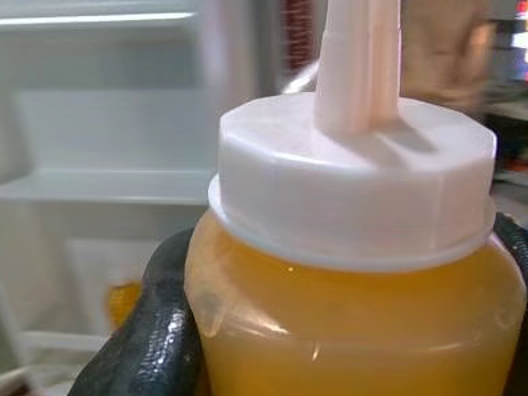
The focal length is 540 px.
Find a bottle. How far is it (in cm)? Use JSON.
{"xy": [356, 295], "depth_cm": 6.0}
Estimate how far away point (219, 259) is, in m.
0.066
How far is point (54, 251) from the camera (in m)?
0.781
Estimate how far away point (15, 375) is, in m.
0.899
